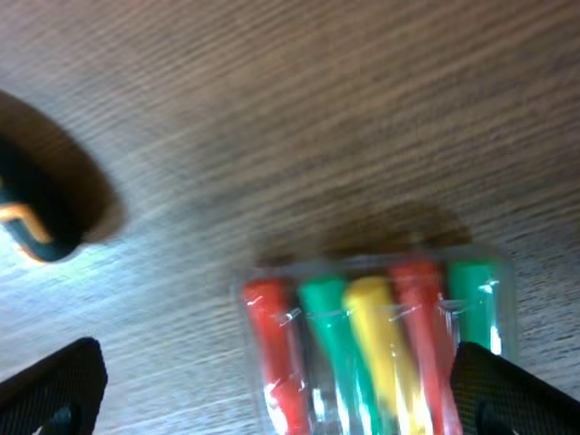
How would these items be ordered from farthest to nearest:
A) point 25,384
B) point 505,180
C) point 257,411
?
1. point 257,411
2. point 505,180
3. point 25,384

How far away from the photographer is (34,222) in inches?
4.27

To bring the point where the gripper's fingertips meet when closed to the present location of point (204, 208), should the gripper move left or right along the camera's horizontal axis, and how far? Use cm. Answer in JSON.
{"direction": "left", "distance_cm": 2.4}

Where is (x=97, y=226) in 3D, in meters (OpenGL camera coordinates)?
(-0.064, -0.003, -0.128)

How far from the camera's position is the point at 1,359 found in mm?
142

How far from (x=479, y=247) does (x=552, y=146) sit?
0.033 m

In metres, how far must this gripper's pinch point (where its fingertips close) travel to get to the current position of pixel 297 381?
0.037

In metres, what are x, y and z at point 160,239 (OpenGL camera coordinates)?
(-0.042, -0.007, -0.126)

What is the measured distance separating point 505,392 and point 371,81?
0.268 ft

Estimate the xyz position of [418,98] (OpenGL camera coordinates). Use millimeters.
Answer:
(36, 33, -110)

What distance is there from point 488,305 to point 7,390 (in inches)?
4.57

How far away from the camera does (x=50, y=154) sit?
125mm

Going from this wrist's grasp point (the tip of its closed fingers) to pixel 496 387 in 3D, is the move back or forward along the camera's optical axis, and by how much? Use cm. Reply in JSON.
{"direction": "back", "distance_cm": 1.7}

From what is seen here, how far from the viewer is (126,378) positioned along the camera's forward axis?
137 millimetres

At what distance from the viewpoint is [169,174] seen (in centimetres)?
12.2

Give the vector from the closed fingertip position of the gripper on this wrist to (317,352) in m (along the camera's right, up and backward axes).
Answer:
(0.011, -0.008, -0.029)

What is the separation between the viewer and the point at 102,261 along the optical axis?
0.130 m

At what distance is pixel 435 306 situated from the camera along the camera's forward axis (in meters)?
0.113

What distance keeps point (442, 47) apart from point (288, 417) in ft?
0.398

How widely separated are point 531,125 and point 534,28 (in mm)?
25

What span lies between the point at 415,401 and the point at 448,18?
0.110 metres

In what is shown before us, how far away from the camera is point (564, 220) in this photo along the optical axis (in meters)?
0.111

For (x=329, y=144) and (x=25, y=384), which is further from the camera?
(x=329, y=144)

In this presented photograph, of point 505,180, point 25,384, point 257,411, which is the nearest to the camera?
point 25,384

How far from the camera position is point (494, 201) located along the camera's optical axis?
0.112 m

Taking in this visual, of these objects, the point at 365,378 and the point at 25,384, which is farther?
the point at 365,378
